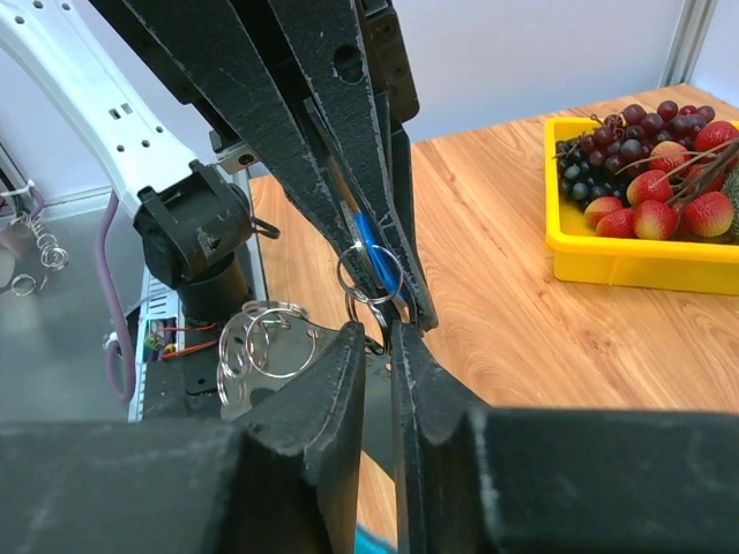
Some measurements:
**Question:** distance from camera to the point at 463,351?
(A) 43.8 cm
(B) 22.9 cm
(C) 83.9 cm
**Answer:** (A) 43.8 cm

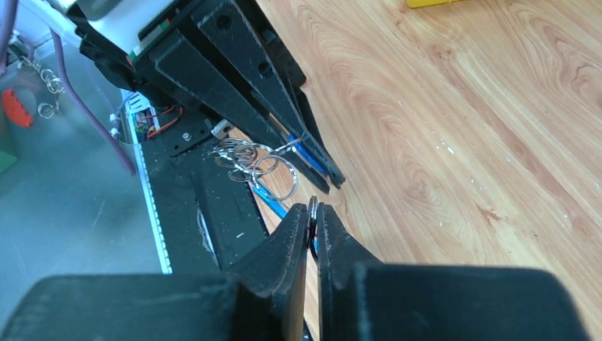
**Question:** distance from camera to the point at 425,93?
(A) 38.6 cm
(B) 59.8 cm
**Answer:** (A) 38.6 cm

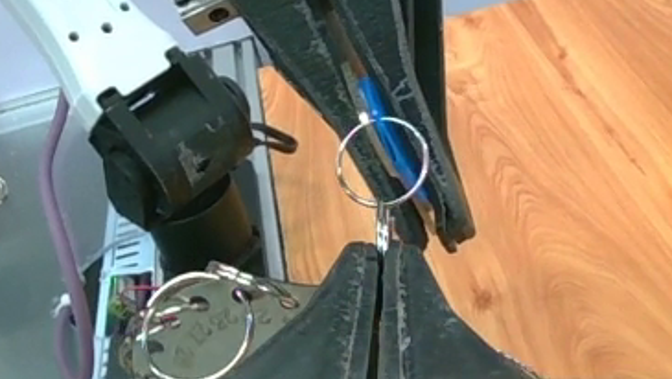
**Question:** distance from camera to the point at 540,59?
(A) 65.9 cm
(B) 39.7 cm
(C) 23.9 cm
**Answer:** (A) 65.9 cm

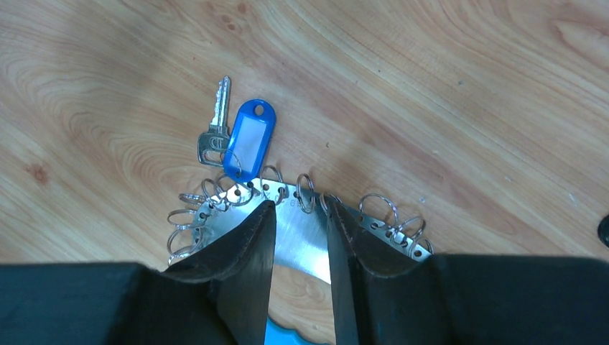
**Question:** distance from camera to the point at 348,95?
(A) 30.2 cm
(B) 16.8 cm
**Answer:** (B) 16.8 cm

